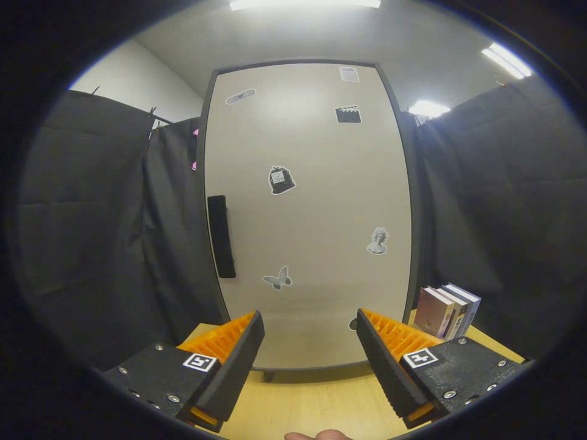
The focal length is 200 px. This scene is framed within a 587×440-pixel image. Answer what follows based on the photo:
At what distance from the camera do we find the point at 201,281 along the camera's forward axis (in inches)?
40.46

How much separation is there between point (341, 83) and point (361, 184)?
0.241 m

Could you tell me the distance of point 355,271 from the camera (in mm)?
315

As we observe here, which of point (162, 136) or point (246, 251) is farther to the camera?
point (162, 136)

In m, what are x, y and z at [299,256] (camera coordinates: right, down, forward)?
(0.009, 0.068, 0.317)

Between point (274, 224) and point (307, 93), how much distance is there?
11.06 inches

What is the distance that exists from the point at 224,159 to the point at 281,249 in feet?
0.650

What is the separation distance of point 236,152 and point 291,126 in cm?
10.5

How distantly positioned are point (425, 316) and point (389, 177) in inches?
21.51

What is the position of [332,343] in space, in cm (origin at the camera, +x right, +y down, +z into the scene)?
(7.5, 29.1, 33.3)

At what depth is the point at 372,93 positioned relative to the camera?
29.1 centimetres

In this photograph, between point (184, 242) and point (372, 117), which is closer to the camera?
point (372, 117)

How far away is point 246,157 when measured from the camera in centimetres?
31.1

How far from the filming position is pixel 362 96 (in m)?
0.292

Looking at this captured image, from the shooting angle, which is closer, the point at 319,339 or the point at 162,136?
the point at 319,339

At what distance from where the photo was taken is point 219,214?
1.012 ft

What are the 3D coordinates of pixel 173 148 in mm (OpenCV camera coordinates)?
(-791, -541, 1066)

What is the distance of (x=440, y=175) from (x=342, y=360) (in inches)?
39.08

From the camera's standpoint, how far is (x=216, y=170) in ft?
1.034

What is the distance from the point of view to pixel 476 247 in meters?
0.579

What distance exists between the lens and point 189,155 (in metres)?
1.066
